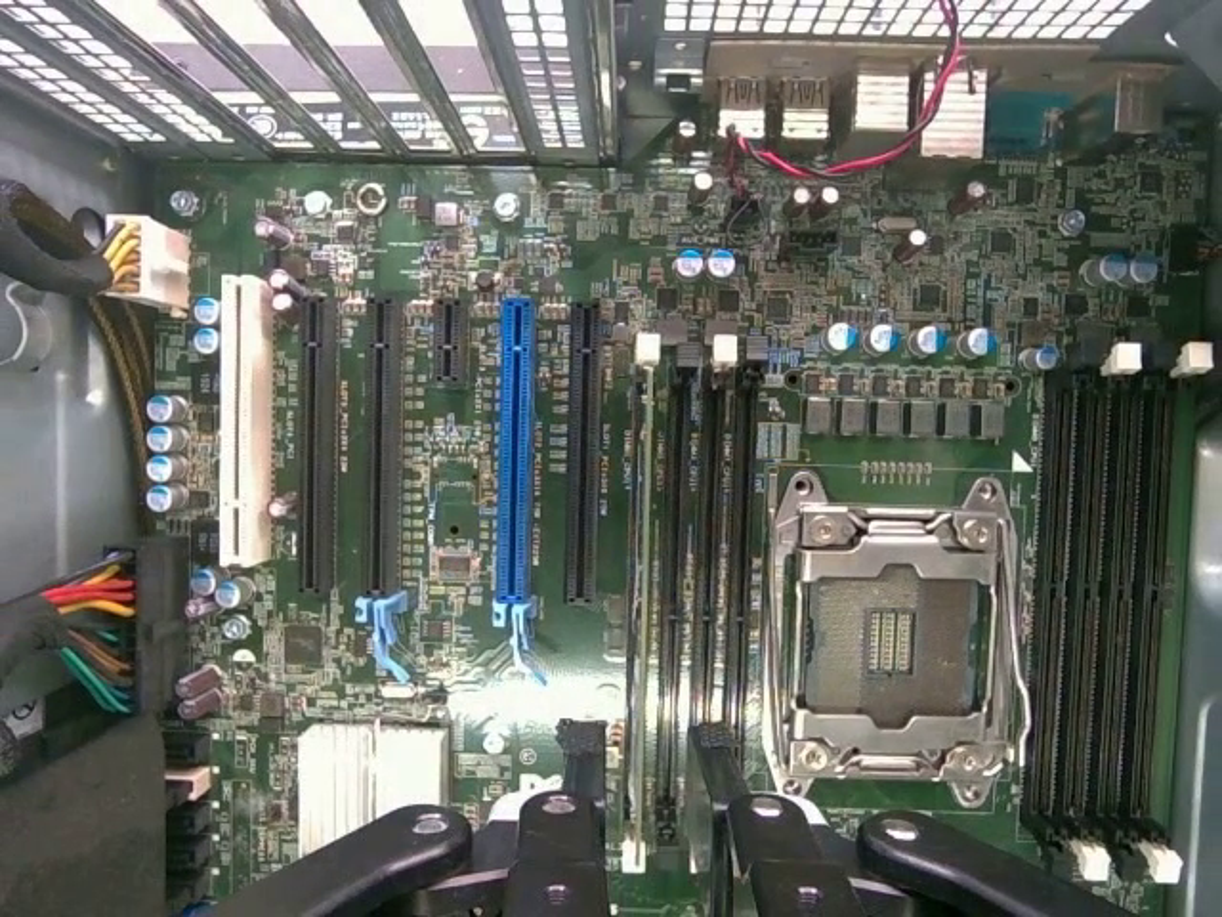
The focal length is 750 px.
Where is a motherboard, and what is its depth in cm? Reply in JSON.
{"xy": [485, 486], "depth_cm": 23.4}
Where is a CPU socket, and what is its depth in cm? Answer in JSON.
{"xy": [892, 677], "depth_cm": 23.1}
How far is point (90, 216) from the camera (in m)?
0.216
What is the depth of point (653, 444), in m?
0.231
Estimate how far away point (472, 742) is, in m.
0.237
